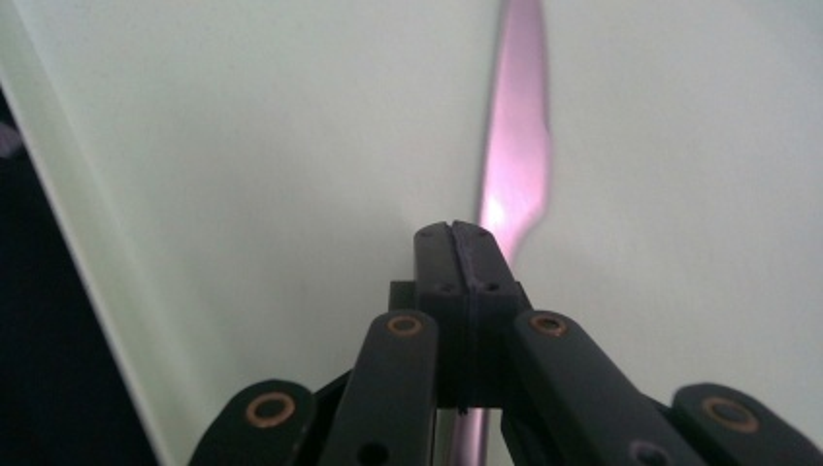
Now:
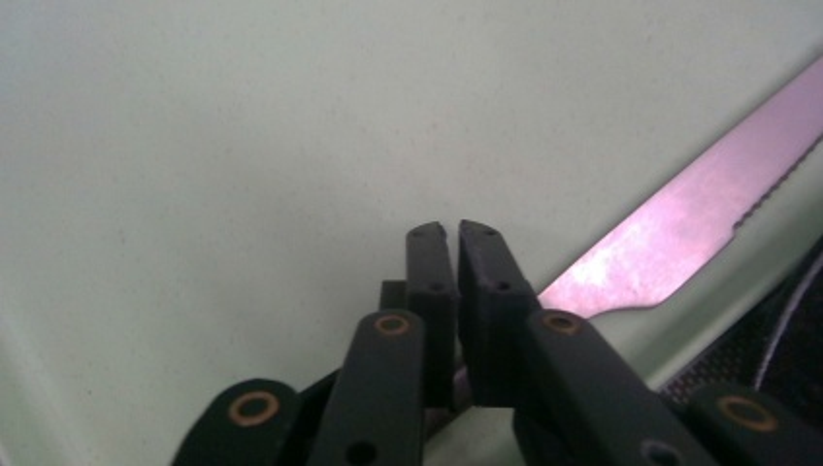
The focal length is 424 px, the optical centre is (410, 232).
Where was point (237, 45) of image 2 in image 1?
[444, 135]
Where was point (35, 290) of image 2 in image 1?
[201, 334]
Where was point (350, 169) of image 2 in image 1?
[546, 287]
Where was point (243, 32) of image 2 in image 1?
[452, 123]
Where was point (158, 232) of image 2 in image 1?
[338, 304]
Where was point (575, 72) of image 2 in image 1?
[778, 245]
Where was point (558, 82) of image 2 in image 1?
[760, 251]
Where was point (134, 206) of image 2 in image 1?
[316, 272]
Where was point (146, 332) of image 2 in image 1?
hidden
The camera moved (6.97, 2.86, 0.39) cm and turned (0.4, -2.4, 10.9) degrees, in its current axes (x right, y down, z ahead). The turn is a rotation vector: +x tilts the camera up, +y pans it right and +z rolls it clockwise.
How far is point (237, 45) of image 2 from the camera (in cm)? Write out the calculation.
Match in image 1: (444, 135)
Lens distortion: small
With the camera's turn undone = (444, 135) rotated by (-0.4, 2.4, -10.9) degrees = (443, 131)
Shift in x = 443 − 237 = 206 px
Pixels from centre = 443 − 410 = 33 px
Depth = (focal length × move right − pixels from centre × move ahead) ÷ shift = (424 × 6.97 − 33 × 0.39) ÷ 206 = (2955.28 − 12.87) ÷ 206 = 2942.41 ÷ 206 = 14.3 cm
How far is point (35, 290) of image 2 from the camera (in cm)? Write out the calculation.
Match in image 1: (201, 334)
Lens distortion: small
With the camera's turn undone = (201, 334) rotated by (-0.4, 2.4, -10.9) degrees = (245, 371)
Shift in x = 245 − 35 = 210 px
Pixels from centre = 245 − 410 = -165 px
Depth = (focal length × move right − pixels from centre × move ahead) ÷ shift = (424 × 6.97 − (-165) × 0.39) ÷ 210 = (2955.28 − (-64.35)) ÷ 210 = 3019.63 ÷ 210 = 14.4 cm
